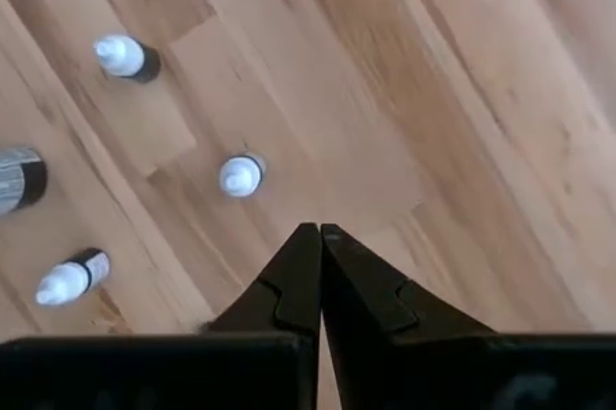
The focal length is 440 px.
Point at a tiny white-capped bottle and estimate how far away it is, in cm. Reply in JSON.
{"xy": [76, 274], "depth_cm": 20.8}
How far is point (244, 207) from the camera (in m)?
0.23
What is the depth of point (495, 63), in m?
0.22
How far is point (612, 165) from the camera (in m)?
0.22
